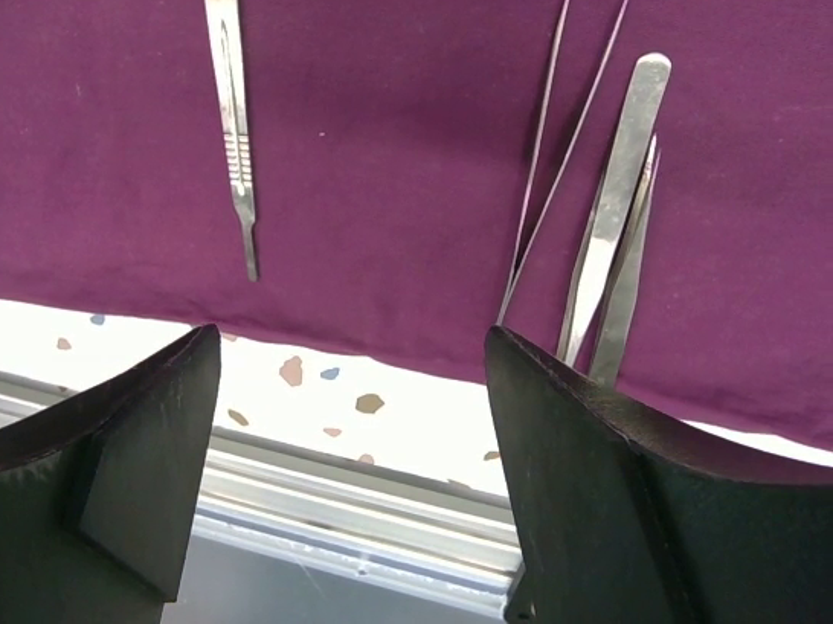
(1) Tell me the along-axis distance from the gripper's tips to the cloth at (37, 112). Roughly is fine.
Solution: 11 centimetres
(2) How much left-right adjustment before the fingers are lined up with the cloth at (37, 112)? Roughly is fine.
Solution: 12 centimetres left
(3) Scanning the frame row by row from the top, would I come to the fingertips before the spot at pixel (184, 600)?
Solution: yes
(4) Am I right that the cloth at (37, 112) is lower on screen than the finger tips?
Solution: no
